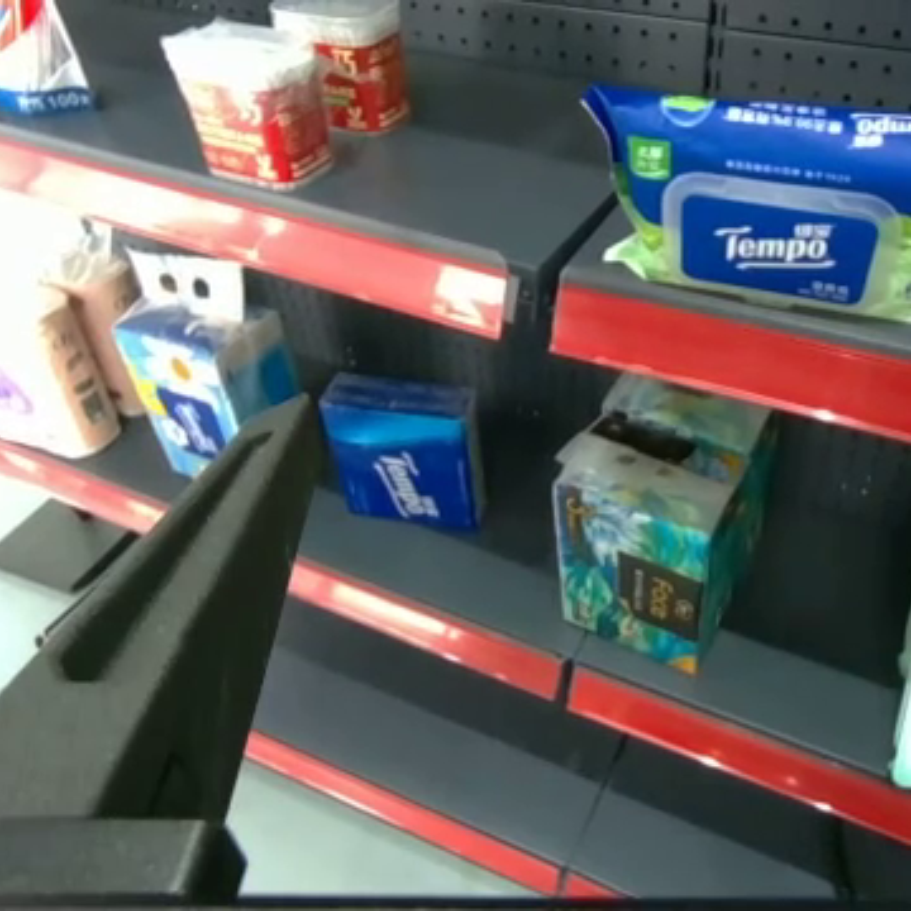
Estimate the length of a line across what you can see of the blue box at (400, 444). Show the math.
Real size ≈ 13.2 cm
Endpoints: (392, 518), (408, 379)
Size in pixels = sqrt((408 - 392)^2 + (518 - 379)^2) = 140 px
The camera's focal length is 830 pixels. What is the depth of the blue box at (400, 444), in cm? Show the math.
Depth = focal length * real size / size in pixels = 830 * 13.2 / 140 = 78.3 cm
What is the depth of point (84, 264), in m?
0.78
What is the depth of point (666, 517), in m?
0.58
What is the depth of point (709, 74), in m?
0.61
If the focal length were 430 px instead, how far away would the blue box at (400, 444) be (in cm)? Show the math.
Depth = focal length * real size / size in pixels = 430 * 13.2 / 140 = 40.5 cm
